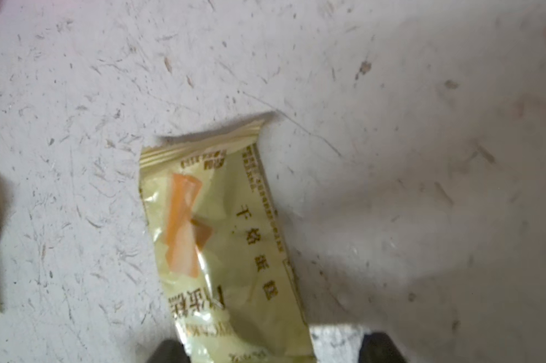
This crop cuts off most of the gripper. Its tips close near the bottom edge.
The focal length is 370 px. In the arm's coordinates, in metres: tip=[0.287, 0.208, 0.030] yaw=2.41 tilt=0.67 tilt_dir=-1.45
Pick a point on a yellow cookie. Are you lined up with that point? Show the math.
Yellow cookie: pixel (220, 249)
Where the gripper would land if lowered straight down: (297, 332)
Error right in the image: about -0.021 m
Error up in the image: about 0.022 m
Image right, in the arm's axes = (cos(yaw), sin(yaw)) = (cos(2.41), sin(2.41)) = (-0.744, 0.668)
Image up, in the arm's axes = (-sin(yaw), cos(yaw)) = (-0.668, -0.744)
Move = error right * image right + error up * image up = -0.021 * (-0.744, 0.668) + 0.022 * (-0.668, -0.744) = (0.001, -0.030) m
Target = tip + move = (0.287, 0.208) + (0.001, -0.030) = (0.288, 0.178) m
Length of the move = sqrt(0.001^2 + (-0.030)^2) = 0.030 m
Lined up (within 0.02 m)? 0.030 >= 0.02, so no
